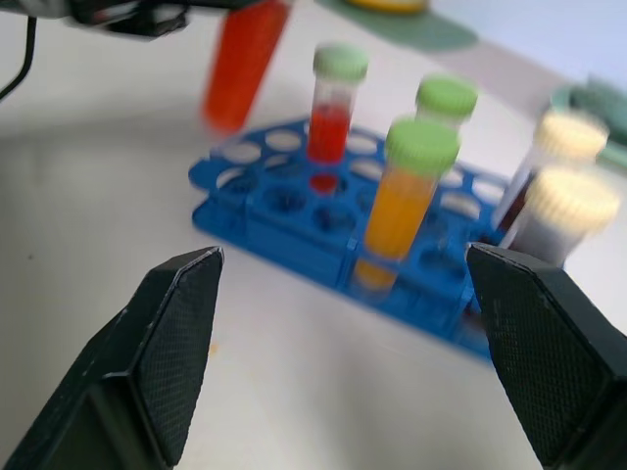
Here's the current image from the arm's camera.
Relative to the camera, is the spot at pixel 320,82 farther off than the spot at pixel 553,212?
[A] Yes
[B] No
A
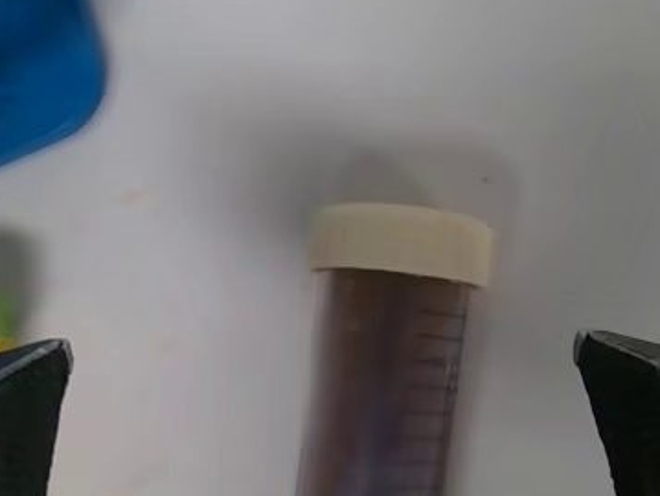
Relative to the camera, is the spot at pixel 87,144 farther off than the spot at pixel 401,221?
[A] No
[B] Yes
B
